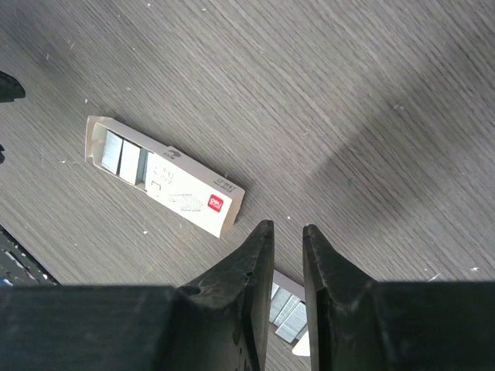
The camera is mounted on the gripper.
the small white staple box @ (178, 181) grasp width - 1.3 inches
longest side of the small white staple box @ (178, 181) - 4.2 inches
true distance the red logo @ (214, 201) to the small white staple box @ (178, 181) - 1.0 inches
